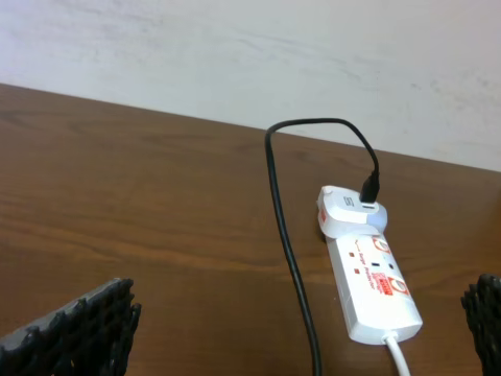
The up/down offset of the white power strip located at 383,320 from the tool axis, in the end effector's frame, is 147 millimeters down.
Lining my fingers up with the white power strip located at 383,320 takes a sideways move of 74 millimeters right.
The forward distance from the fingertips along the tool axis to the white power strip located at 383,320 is 139 millimeters.
